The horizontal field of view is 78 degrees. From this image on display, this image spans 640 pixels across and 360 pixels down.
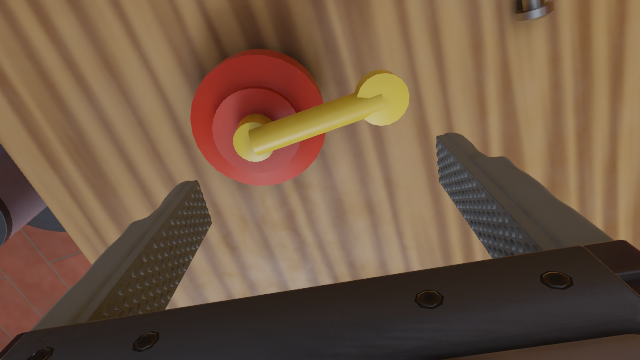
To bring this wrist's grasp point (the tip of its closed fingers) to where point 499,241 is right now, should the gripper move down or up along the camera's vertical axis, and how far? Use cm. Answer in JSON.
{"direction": "down", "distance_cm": 1.7}

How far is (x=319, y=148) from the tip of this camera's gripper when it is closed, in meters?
0.148

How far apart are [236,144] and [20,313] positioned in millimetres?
1675

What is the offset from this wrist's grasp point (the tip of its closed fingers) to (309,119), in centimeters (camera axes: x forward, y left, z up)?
(8.3, 0.7, 4.2)

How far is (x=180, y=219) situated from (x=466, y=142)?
0.120 m

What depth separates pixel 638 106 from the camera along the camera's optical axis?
37.9 cm

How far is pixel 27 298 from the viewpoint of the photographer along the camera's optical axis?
1.445m

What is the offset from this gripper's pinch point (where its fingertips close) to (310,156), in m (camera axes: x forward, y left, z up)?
(0.146, 0.007, 0.020)

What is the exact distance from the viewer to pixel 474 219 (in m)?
0.140

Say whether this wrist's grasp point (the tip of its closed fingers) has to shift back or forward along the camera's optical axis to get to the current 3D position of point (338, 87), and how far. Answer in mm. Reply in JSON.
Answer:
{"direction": "forward", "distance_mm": 171}

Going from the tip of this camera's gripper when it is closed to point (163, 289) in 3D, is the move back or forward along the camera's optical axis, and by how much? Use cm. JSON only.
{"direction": "back", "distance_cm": 4.8}

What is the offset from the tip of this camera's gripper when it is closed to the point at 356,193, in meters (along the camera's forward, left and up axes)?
(0.217, -0.038, -0.013)

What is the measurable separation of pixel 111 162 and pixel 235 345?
364mm

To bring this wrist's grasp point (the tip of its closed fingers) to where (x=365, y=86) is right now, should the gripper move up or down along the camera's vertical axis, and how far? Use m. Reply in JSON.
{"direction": "up", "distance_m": 0.063}

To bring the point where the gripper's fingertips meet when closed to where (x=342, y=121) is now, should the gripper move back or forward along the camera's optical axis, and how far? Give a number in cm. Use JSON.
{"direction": "forward", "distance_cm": 8.4}

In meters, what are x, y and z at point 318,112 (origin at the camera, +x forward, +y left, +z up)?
(0.268, 0.001, 0.046)

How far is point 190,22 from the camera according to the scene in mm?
327

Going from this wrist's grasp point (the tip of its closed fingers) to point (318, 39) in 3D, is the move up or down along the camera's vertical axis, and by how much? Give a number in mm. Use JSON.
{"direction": "up", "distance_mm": 121}

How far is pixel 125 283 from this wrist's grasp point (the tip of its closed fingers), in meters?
0.094

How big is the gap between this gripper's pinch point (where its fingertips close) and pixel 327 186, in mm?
213
